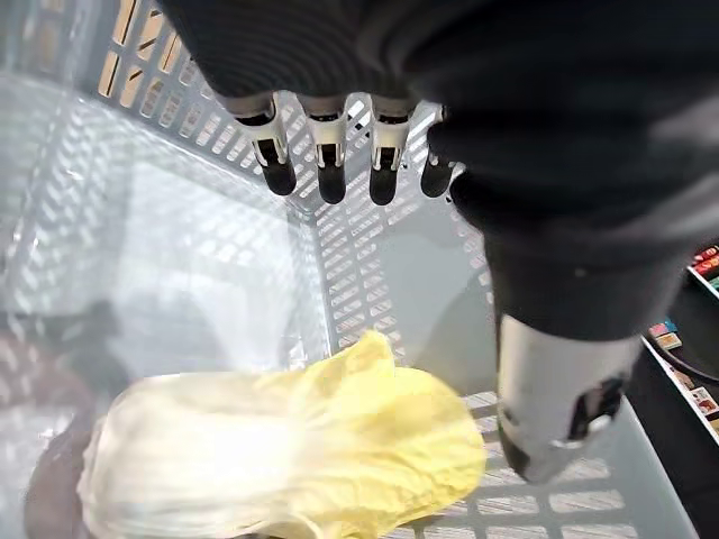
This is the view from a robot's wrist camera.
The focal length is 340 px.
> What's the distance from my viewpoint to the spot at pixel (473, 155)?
About 66 mm.
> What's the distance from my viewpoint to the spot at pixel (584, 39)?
About 43 mm.
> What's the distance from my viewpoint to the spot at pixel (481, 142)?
About 63 mm.
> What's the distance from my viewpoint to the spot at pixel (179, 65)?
About 247 mm.
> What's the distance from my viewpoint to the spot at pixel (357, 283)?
About 317 mm.
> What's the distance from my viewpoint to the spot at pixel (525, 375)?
About 80 mm.
